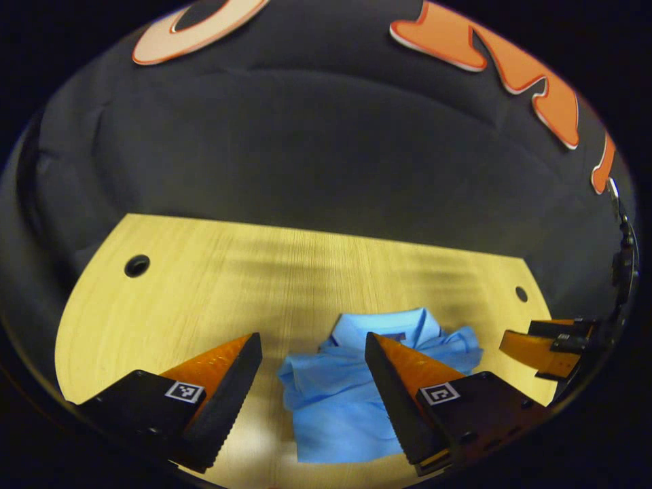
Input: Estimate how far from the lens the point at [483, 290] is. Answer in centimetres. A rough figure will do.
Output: About 37 centimetres.
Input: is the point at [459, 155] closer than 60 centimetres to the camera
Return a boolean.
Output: true
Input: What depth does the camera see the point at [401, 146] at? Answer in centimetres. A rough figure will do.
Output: About 27 centimetres.
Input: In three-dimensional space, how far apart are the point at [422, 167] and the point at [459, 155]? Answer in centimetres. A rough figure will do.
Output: Roughly 7 centimetres in a straight line.
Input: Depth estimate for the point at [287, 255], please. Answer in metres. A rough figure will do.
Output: 0.37 metres.
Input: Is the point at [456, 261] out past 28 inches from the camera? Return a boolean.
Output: false
